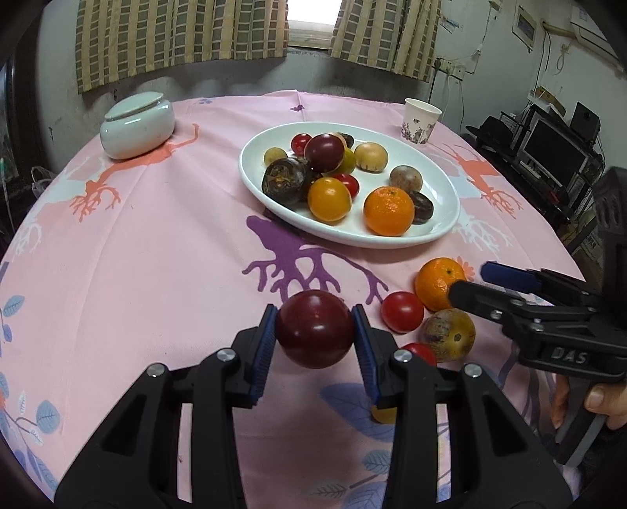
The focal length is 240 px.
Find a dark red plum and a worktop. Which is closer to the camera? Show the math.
Dark red plum: pixel (314, 328), depth ≈ 9.8 cm
Worktop: pixel (157, 243), depth ≈ 18.1 cm
Depths: 9.8 < 18.1
Closer to the camera: dark red plum
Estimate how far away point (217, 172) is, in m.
0.264
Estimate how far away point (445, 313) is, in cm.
14.3
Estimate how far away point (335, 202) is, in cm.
19.4
